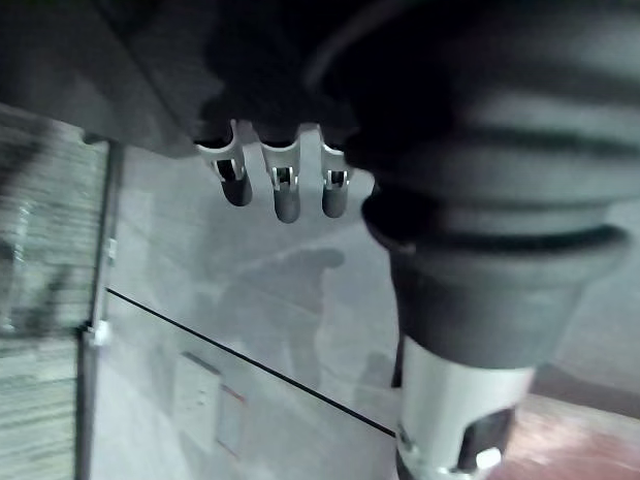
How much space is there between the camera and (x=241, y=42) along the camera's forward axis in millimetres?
69

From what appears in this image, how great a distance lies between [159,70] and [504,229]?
8.8 centimetres

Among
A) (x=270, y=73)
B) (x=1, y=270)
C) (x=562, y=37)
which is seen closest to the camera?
(x=562, y=37)

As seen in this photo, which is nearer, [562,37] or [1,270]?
[562,37]

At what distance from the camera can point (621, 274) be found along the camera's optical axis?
0.137 metres

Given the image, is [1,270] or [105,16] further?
[1,270]

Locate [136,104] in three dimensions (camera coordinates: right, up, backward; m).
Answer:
(-0.094, 0.069, -0.165)

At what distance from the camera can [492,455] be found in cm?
10.8

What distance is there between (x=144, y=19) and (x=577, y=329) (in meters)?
0.200

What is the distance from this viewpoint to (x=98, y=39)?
0.263ft

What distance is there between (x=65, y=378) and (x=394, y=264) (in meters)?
0.691

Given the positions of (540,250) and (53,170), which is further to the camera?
(53,170)

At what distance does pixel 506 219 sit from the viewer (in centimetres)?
6.1

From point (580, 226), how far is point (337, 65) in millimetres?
59

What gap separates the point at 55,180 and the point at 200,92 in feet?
1.890

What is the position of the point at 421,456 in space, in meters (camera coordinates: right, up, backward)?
(0.038, -0.081, -0.113)

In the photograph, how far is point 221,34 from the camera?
0.068 meters

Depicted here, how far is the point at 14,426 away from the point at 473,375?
0.719 m

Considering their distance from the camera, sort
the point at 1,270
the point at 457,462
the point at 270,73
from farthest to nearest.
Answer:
1. the point at 1,270
2. the point at 457,462
3. the point at 270,73

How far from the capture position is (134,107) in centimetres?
17.0

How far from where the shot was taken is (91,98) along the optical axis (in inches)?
5.24

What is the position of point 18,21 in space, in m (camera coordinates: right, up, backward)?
(-0.080, 0.058, -0.084)

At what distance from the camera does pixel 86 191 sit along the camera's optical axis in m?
0.541
